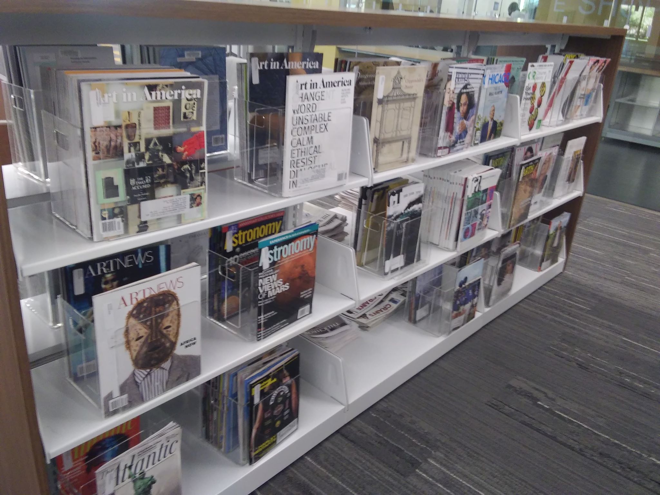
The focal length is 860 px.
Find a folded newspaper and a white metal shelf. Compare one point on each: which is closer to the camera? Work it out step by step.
Folded newspaper: at (333, 333), depth ≈ 269.2 cm
White metal shelf: at (72, 246), depth ≈ 169.0 cm
Depths: 169.0 < 269.2
Closer to the camera: white metal shelf
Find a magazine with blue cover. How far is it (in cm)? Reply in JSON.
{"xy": [99, 284], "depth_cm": 189.0}
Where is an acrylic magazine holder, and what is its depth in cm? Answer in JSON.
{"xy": [114, 354], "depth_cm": 176.5}
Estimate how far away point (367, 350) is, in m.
2.832
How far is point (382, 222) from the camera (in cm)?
248.8
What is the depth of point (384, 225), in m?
2.485
